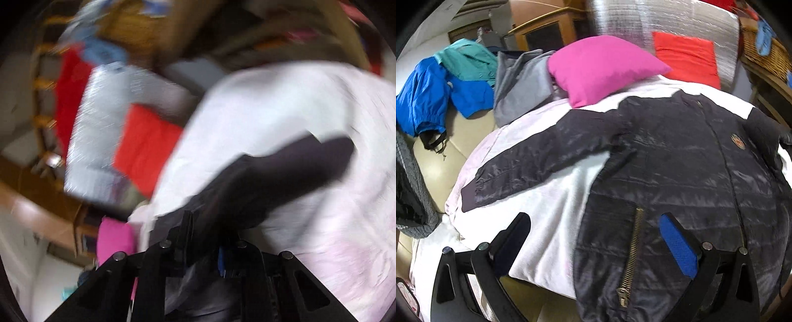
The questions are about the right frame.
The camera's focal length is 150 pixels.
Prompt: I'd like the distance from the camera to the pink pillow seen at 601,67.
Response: Depth: 0.411m.

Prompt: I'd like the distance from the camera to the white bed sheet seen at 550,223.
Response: Depth: 0.233m.

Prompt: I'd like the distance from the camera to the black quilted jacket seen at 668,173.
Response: Depth: 0.238m.

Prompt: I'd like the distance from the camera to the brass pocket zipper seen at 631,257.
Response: Depth: 0.167m.

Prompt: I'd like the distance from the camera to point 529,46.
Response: Depth: 0.702m.

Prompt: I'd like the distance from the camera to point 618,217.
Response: Depth: 0.206m.

